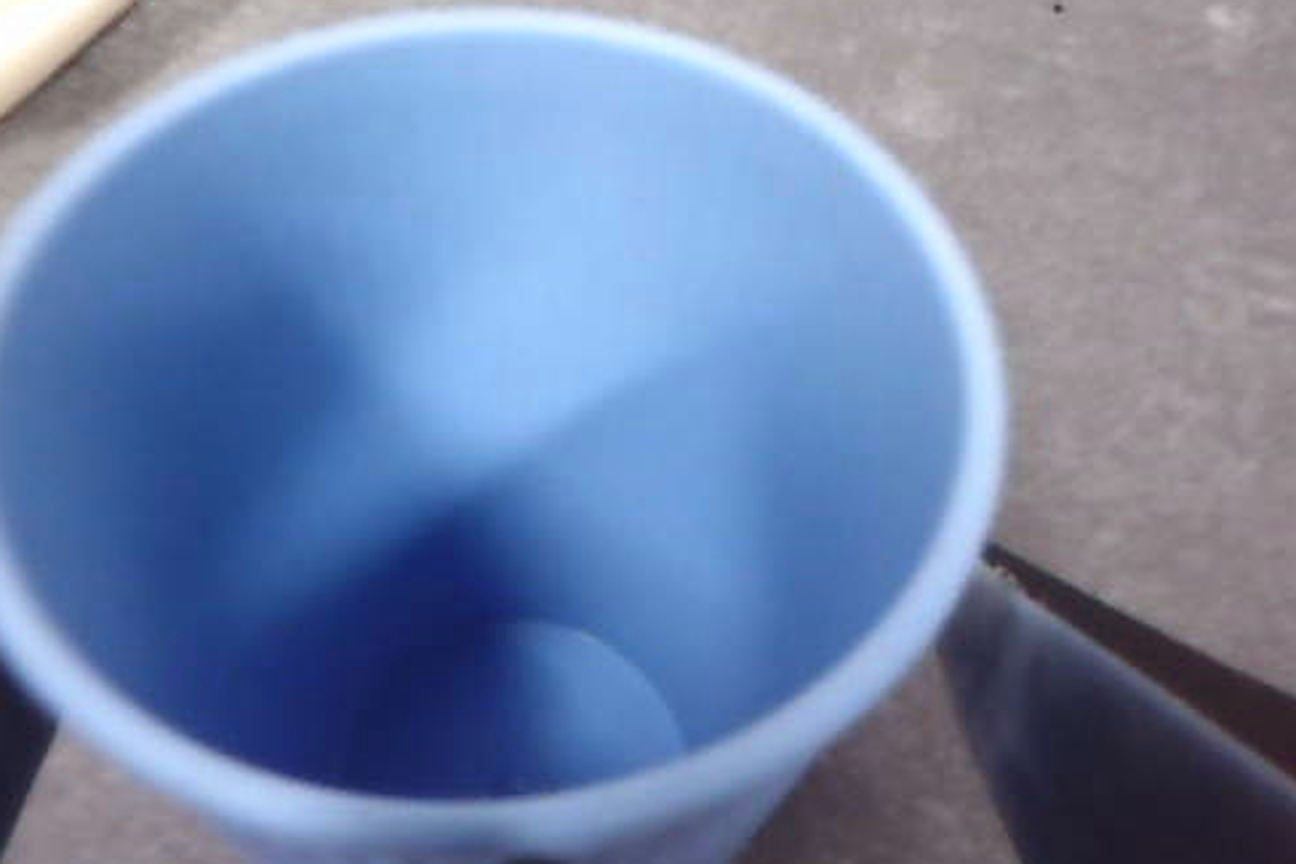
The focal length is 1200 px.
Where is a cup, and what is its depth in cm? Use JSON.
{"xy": [470, 486], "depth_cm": 16.0}
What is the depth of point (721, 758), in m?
0.07
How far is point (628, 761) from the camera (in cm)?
17.0
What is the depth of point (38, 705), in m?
0.12
